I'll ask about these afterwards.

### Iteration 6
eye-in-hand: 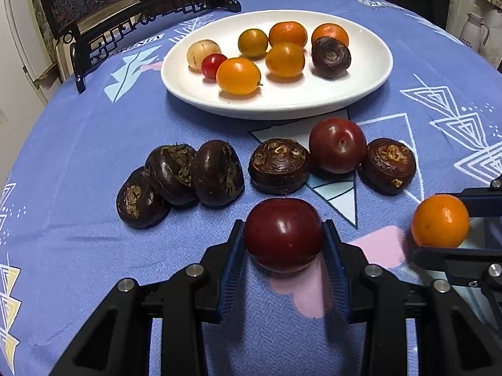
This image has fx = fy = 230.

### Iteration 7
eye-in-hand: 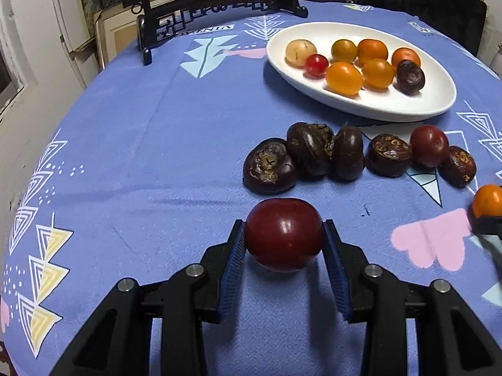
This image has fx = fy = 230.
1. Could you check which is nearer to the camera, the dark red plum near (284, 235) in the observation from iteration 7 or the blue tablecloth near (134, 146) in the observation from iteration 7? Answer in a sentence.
Comparing the dark red plum near (284, 235) in the observation from iteration 7 and the blue tablecloth near (134, 146) in the observation from iteration 7, the smaller distance from the camera belongs to the dark red plum.
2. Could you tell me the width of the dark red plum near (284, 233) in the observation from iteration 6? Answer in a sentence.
A gripper closing on the dark red plum near (284, 233) in the observation from iteration 6 needs an opening of about 37 millimeters.
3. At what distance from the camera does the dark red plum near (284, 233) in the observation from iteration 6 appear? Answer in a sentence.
The dark red plum near (284, 233) in the observation from iteration 6 lies at roughly 98 millimeters from the camera.
